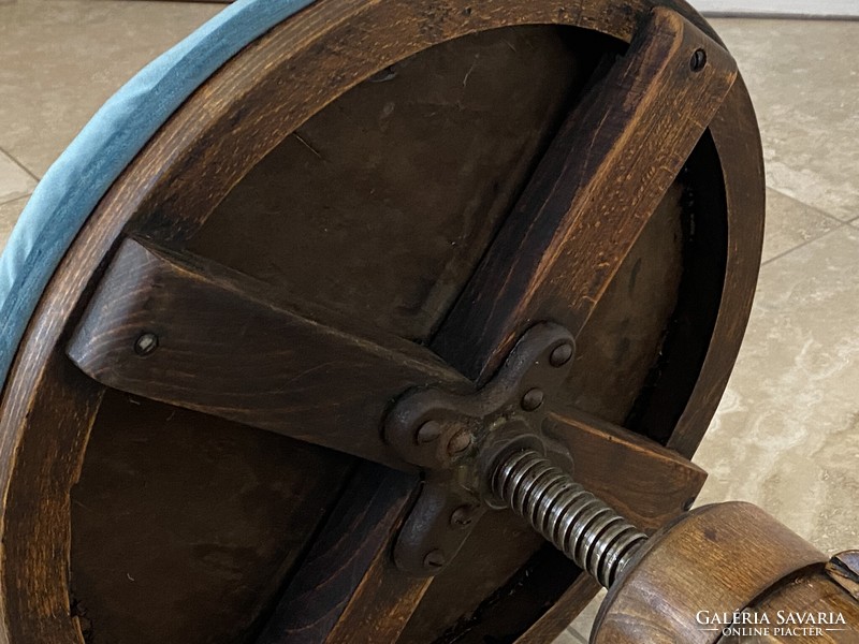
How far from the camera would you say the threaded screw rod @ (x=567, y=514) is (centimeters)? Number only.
68.3
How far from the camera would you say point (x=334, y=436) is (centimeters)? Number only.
66.1
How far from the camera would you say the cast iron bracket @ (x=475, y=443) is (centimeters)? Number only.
69.2
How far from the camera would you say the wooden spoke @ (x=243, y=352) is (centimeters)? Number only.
61.6
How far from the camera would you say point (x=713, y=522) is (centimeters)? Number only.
62.4
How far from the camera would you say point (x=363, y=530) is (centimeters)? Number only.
71.2
